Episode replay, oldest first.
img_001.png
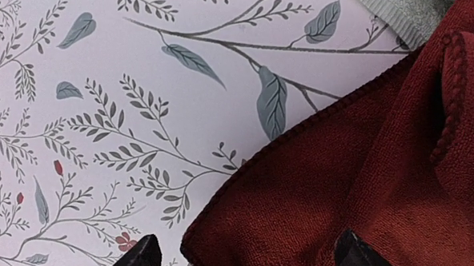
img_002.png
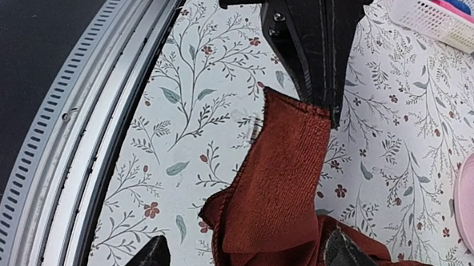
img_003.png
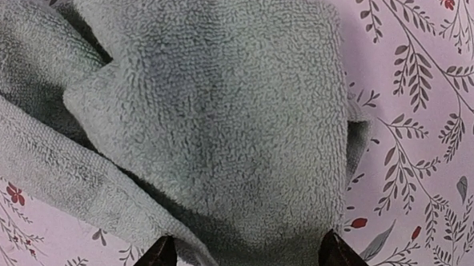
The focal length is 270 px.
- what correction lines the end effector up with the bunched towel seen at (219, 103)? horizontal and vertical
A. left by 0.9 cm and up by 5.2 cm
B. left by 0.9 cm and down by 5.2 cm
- A. left by 0.9 cm and up by 5.2 cm
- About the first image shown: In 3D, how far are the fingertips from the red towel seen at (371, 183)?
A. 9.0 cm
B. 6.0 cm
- B. 6.0 cm
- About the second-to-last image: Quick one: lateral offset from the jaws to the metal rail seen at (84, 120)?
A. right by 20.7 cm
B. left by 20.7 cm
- B. left by 20.7 cm
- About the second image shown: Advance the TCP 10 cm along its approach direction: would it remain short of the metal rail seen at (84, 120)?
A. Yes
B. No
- A. Yes
